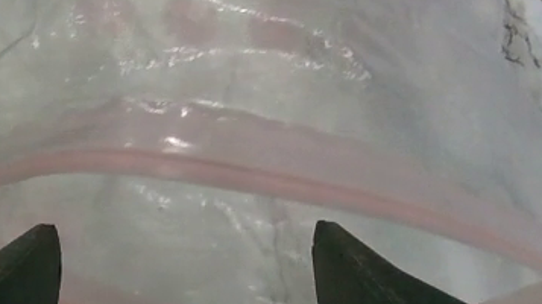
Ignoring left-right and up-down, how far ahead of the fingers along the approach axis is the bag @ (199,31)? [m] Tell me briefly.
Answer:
Close to 0.138 m.
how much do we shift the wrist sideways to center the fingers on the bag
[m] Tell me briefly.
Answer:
Roughly 0.003 m right.
